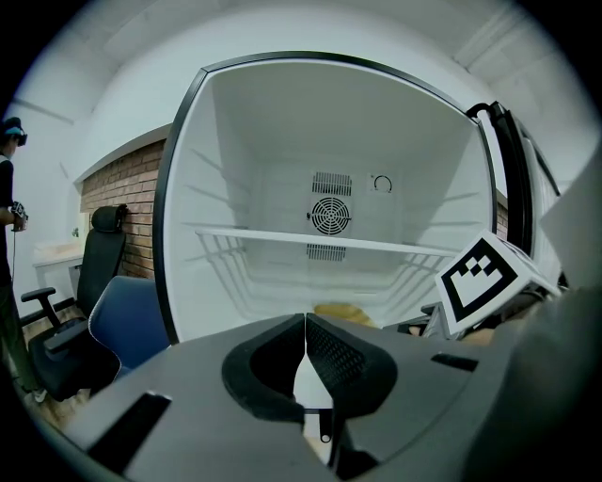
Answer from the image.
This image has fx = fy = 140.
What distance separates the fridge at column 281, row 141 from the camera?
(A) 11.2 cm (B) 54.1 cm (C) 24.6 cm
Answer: C
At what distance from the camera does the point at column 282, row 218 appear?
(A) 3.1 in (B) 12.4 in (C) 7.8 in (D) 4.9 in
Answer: B
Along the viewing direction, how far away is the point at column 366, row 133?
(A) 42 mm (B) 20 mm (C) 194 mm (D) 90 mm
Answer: C
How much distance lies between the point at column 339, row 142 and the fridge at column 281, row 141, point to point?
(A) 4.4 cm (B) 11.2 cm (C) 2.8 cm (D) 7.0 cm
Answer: B
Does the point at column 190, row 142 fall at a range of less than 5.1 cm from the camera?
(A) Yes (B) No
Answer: B
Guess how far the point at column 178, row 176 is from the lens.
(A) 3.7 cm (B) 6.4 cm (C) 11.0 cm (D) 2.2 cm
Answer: C
